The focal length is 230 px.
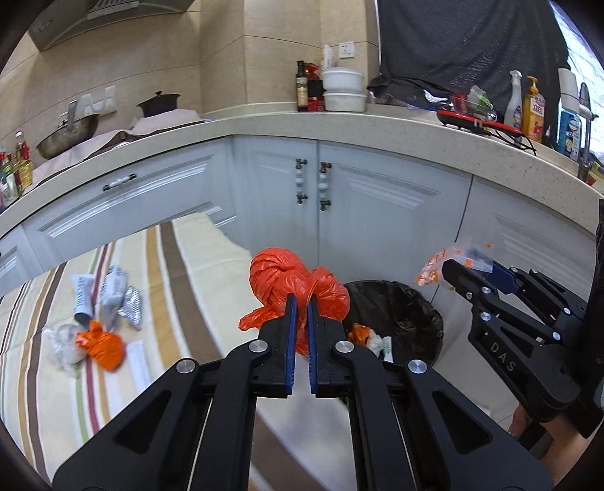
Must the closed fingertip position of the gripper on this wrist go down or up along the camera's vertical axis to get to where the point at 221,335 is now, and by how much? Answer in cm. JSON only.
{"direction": "down", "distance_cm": 5.4}

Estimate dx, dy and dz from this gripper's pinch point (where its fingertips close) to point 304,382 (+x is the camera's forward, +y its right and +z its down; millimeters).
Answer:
(35, 1, 77)

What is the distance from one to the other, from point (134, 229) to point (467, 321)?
3.051 ft

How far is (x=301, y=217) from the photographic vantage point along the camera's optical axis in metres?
0.651

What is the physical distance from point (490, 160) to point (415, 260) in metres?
0.256

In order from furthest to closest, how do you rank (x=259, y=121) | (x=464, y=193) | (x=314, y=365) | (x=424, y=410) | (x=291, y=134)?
1. (x=259, y=121)
2. (x=291, y=134)
3. (x=464, y=193)
4. (x=314, y=365)
5. (x=424, y=410)

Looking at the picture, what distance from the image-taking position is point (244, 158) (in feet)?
2.404

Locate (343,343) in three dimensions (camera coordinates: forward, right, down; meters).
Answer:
(0.086, 0.016, 0.039)

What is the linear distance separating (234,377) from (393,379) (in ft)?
0.178

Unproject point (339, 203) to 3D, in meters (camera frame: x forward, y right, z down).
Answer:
(0.529, 0.084, -0.095)

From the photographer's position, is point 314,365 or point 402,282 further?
point 402,282

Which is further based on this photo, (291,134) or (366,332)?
(291,134)

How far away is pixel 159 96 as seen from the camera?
0.663 metres

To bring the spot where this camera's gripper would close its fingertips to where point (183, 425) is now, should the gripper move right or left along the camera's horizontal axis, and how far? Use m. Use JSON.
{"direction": "left", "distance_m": 0.035}

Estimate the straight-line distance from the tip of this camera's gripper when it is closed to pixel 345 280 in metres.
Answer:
0.512

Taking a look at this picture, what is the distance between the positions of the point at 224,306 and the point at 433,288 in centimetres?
41.0

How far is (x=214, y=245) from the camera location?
345mm

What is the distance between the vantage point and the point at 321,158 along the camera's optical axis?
51.0 cm

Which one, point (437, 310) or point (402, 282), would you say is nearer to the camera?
point (437, 310)

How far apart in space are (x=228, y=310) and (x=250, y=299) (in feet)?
0.089

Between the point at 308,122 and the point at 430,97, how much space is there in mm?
607

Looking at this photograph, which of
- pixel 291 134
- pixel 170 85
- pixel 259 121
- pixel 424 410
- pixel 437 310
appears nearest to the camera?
pixel 424 410

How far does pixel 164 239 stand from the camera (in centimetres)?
36.5

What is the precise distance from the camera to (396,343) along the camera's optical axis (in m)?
0.436

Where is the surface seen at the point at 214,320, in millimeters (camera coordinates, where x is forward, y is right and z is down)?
(221, -92, 79)

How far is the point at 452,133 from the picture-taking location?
26.2 centimetres

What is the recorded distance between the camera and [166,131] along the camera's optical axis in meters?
0.584
